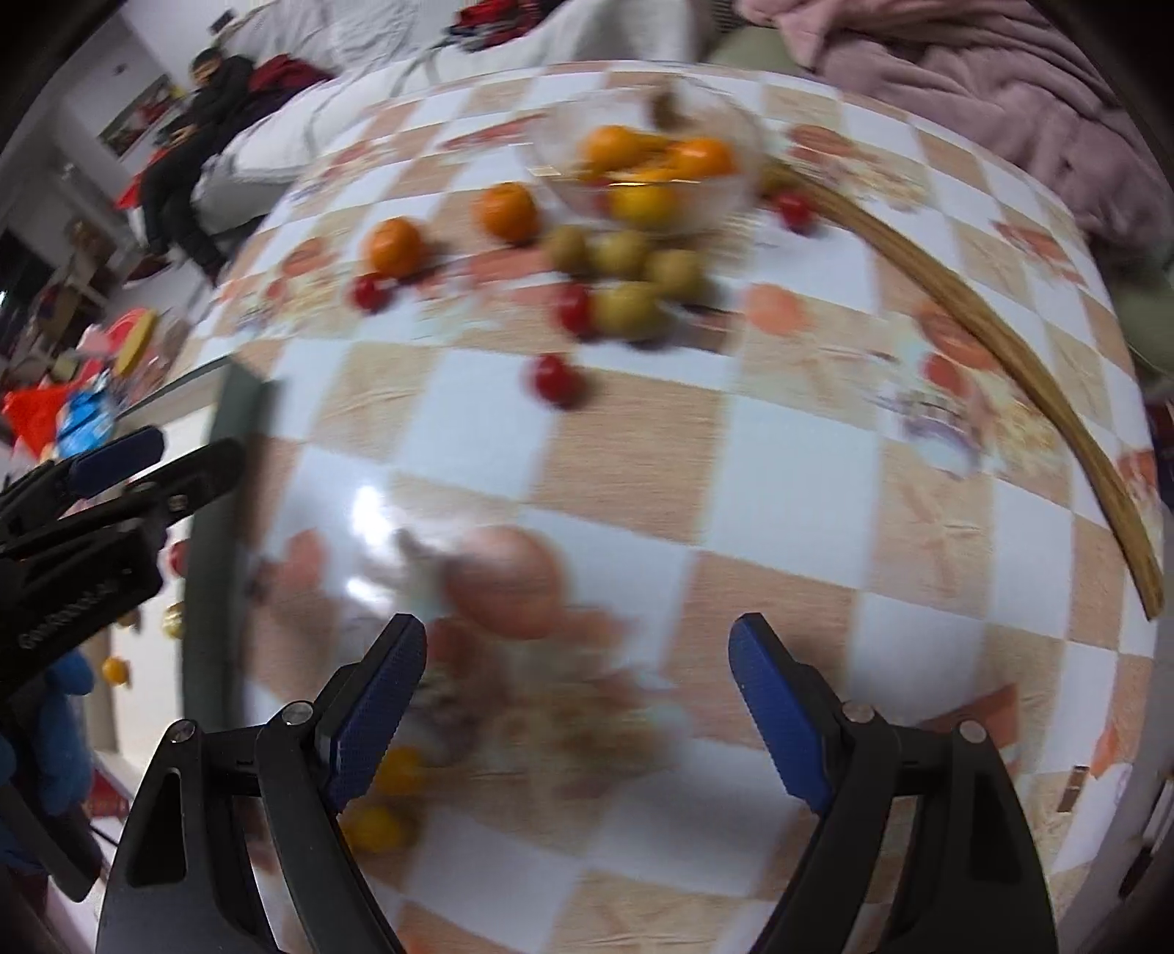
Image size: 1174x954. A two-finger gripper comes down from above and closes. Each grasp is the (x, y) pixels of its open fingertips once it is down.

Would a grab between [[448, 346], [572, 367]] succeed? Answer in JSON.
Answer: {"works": false, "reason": "finger_hits_object"}

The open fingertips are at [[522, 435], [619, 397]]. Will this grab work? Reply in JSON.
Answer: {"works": false, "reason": "slips"}

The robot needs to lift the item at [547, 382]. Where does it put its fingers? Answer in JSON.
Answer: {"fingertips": [[511, 408], [602, 365]]}

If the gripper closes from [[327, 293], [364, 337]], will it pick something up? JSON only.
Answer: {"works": false, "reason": "slips"}

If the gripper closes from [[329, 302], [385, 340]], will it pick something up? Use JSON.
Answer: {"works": false, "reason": "slips"}

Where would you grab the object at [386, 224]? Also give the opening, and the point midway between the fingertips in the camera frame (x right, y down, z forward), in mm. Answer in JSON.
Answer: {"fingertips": [[333, 315], [458, 238]], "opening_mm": 84, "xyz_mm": [-103, -127, 217]}

